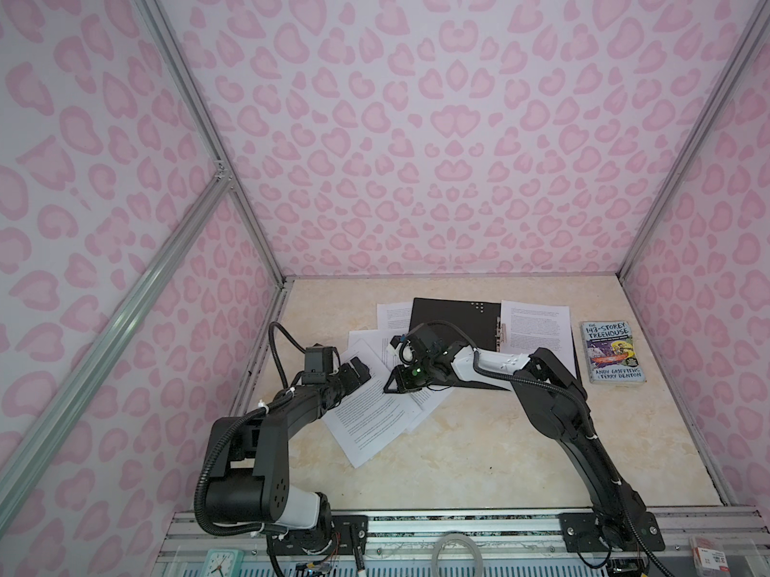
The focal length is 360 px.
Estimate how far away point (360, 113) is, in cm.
87.4
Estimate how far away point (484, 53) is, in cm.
78.8
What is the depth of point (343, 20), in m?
0.74
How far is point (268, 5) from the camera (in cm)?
71.7
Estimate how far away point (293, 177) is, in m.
0.99
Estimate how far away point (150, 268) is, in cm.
71.0
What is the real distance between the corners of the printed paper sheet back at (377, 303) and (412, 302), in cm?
11.3
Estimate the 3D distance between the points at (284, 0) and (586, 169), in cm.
79.6
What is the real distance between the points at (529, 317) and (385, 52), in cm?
79.1
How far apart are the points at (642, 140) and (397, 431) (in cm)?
96.4
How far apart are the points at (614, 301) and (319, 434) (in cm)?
97.8
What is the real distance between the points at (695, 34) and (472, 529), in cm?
114.3
